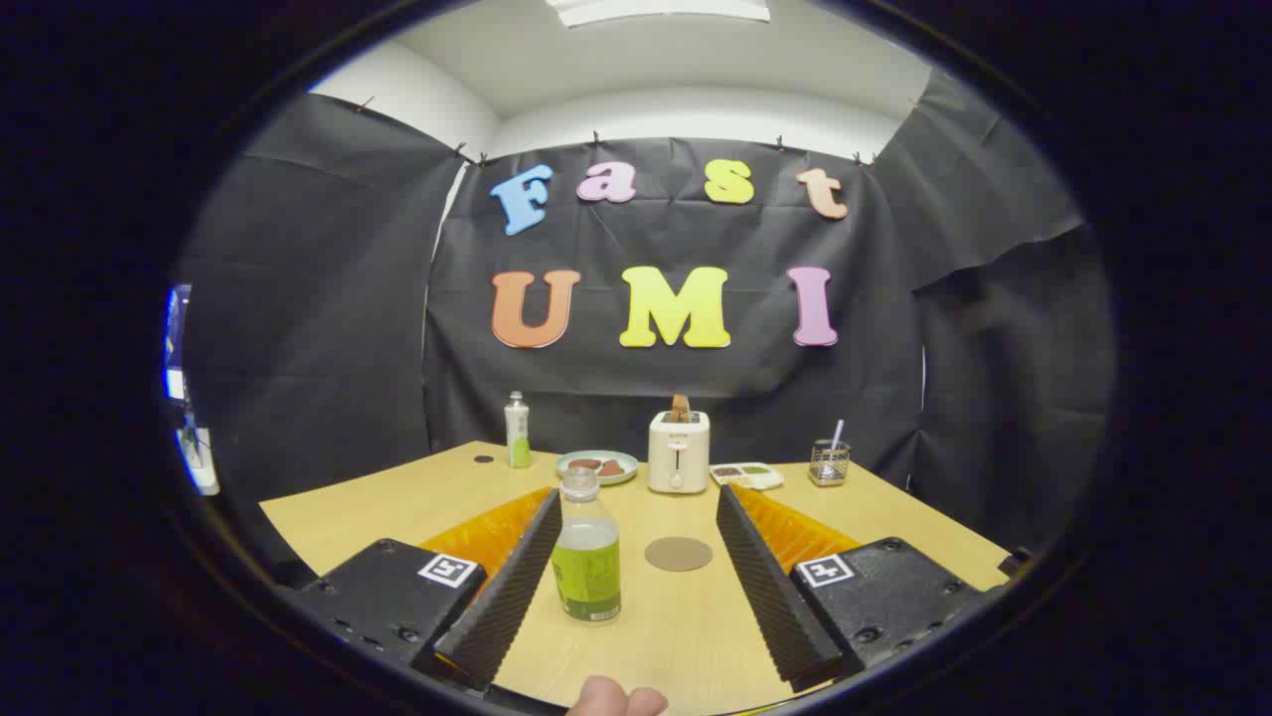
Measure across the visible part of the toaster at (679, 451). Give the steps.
Actual size ≈ 11.4 cm
Endpoints: (648, 451), (708, 451)
Apparent size = 708 - 648 = 60 px
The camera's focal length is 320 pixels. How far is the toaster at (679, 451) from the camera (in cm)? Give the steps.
Depth = focal length · actual size / apparent size = 320 · 11.4 / 60 = 60.8 cm
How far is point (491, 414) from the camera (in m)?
0.923
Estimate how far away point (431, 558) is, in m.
0.060
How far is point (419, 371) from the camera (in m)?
0.875
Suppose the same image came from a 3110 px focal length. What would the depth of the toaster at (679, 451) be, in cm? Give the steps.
Depth = focal length · actual size / apparent size = 3110 · 11.4 / 60 = 590.9 cm
